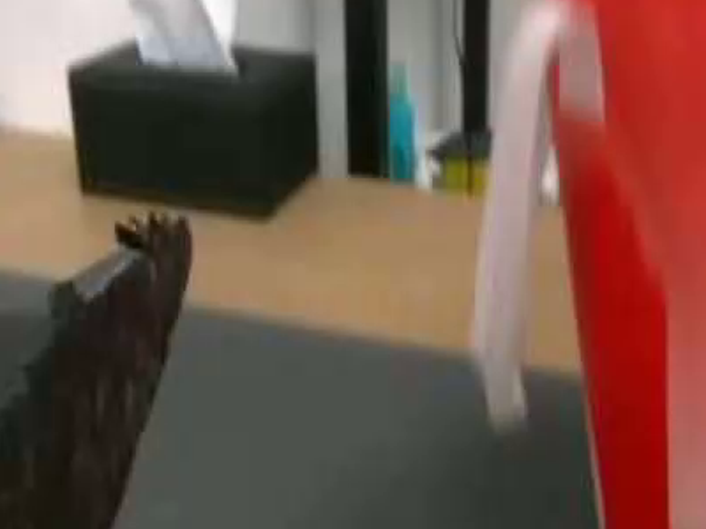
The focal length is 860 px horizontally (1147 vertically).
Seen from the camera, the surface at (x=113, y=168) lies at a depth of 86.3 centimeters.
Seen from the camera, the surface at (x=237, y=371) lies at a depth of 61.3 centimeters.
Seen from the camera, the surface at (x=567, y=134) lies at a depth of 23.4 centimeters.
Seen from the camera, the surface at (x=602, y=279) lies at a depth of 22.8 centimeters.
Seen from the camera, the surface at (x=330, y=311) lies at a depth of 68.2 centimeters.
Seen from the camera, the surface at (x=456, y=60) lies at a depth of 156.1 centimeters.
